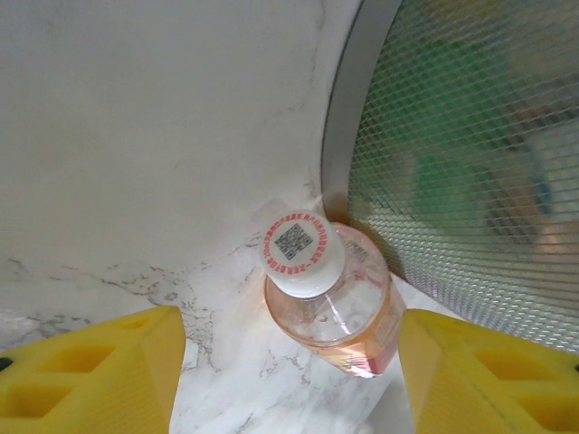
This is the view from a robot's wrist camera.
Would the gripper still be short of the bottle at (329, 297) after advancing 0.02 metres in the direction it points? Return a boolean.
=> True
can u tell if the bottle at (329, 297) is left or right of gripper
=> Confirmed: right.
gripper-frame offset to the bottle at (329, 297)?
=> Move the gripper 0.015 metres to the right, 0.023 metres down and 0.036 metres forward.
